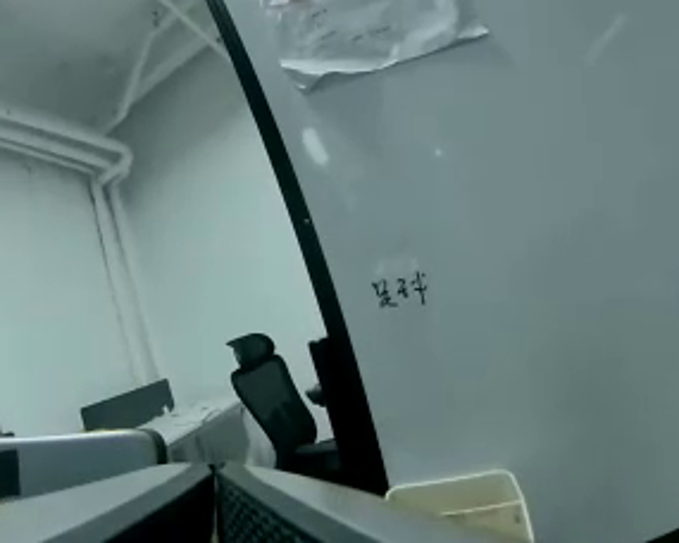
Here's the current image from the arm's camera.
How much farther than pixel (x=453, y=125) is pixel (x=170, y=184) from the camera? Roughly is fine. Close to 223 centimeters.
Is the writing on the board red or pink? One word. Black.
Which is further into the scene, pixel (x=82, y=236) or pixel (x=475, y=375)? Looks like pixel (x=82, y=236).
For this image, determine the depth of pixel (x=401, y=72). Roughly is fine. About 36 centimeters from the camera.
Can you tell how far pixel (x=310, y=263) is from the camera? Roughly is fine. 37 centimeters from the camera.
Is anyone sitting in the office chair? No, the chair is empty.
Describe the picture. A tilted view of an office shows a large pale board with handwriting and a sheet of paper on it, a dark office chair by a desk, pipes along the wall, and a cream plastic container at the bottom.
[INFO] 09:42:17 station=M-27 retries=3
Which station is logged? Station M-27
